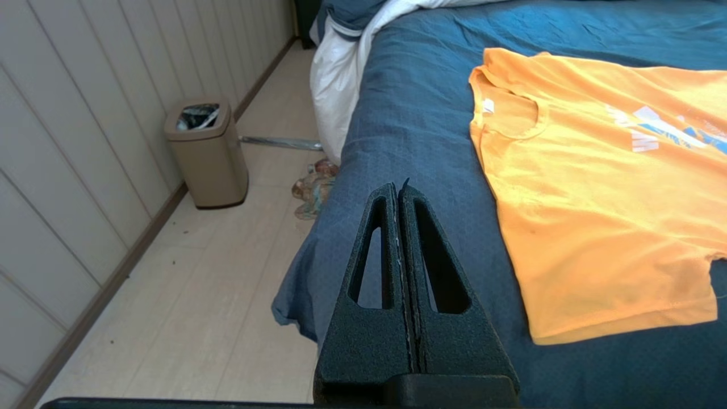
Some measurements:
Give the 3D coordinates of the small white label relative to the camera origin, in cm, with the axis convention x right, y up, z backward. (16.7, 13.9, -49.0)
